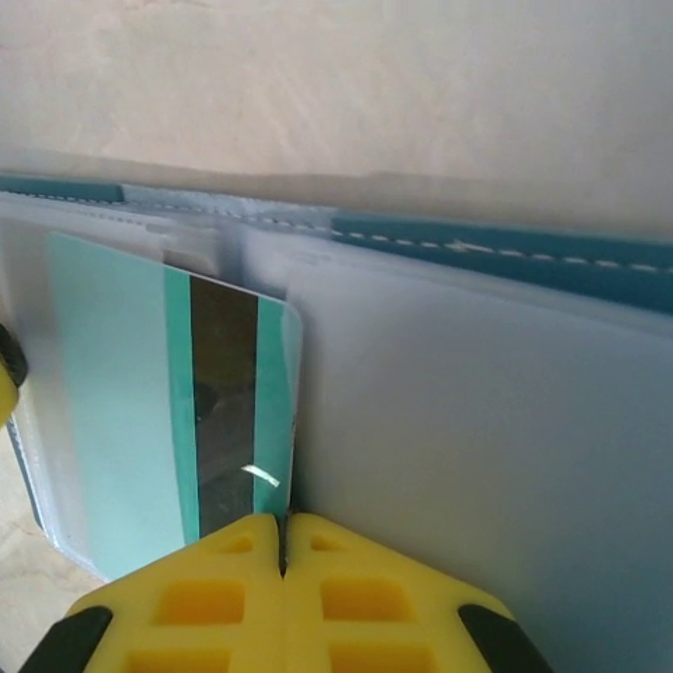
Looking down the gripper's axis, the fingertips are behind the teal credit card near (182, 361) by 1.3 cm.
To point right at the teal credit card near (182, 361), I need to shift 1.7 cm left and 2.9 cm up.
